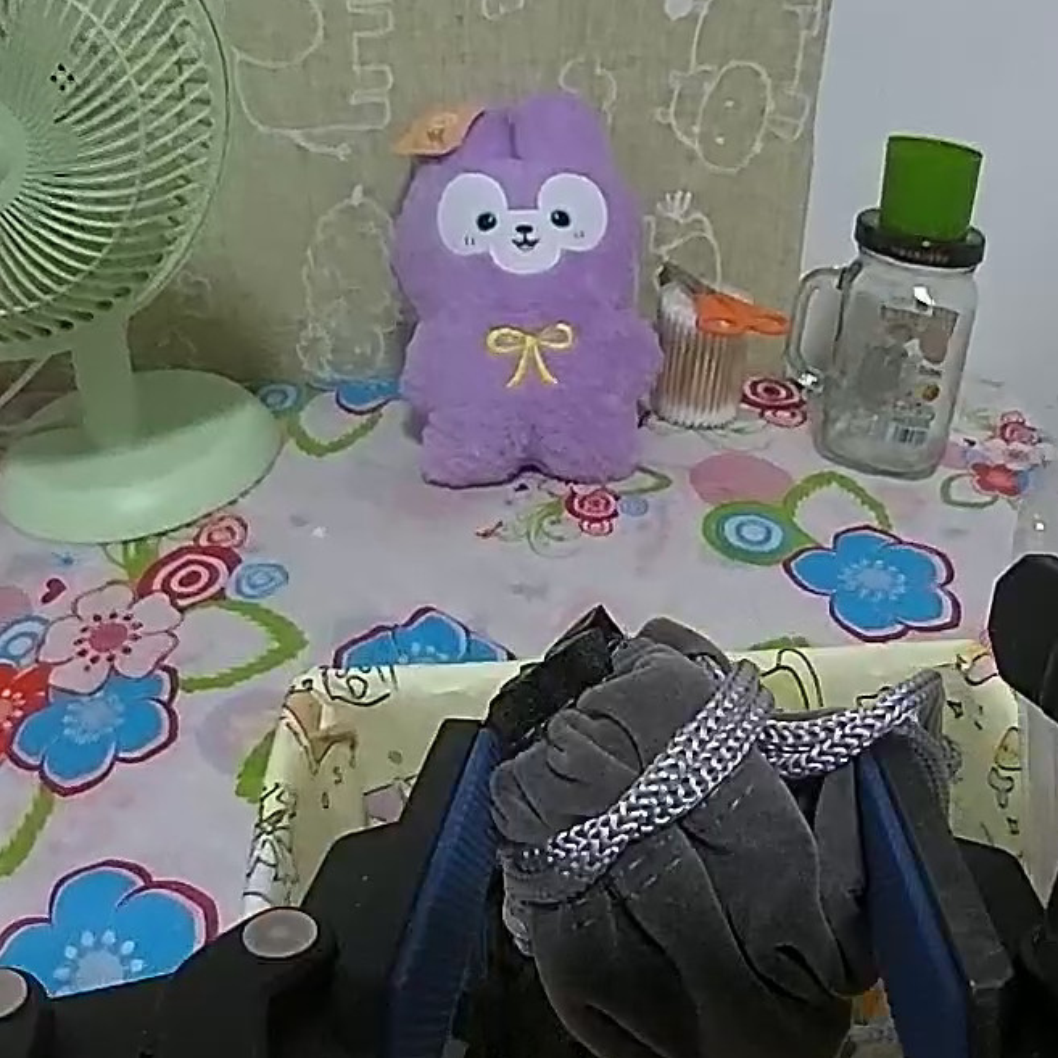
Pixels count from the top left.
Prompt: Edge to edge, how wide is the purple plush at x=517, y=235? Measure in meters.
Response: Roughly 0.123 m.

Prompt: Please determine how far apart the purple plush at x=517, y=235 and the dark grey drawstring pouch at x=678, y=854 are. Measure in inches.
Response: Close to 17.4 in.

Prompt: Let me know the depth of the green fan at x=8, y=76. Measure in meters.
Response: That's 0.295 m.

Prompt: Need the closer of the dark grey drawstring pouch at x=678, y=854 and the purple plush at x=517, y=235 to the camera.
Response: The dark grey drawstring pouch is in front.

